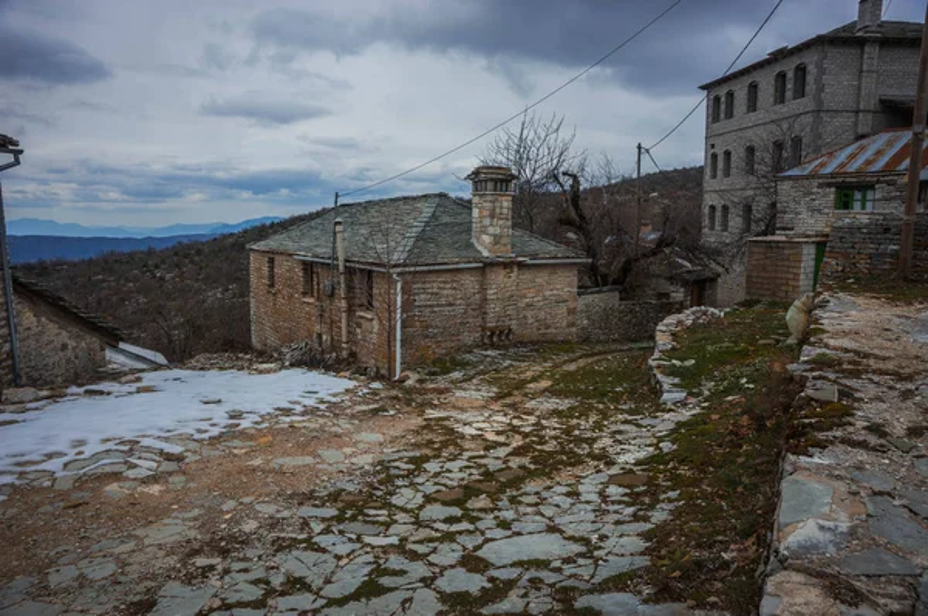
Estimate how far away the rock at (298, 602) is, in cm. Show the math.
Edge pixels: (277, 602), (325, 602)
Physical size ≈ 25.1 cm
Apparent size = 325 - 277 = 48 px
Focal length ≈ 610 px
Depth = focal length × physical size / apparent size = 610 × 25.1 / 48 = 319.0 cm
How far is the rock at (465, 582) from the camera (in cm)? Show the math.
Edge pixels: (435, 582), (488, 583)
Physical size ≈ 29.7 cm
Apparent size = √((488 - 435)² + (583 - 582)²) = 53 px
Depth = focal length × physical size / apparent size = 610 × 29.7 / 53 = 341.8 cm
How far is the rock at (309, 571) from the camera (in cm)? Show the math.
Edge pixels: (281, 567), (336, 567)
Physical size ≈ 32.9 cm
Apparent size = 336 - 281 = 55 px
Depth = focal length × physical size / apparent size = 610 × 32.9 / 55 = 364.9 cm
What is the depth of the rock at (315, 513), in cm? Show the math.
Edge pixels: (298, 512), (338, 513)
Physical size ≈ 28.7 cm
Apparent size = √((338 - 298)² + (513 - 512)²) = 40 px
Depth = focal length × physical size / apparent size = 610 × 28.7 / 40 = 437.7 cm
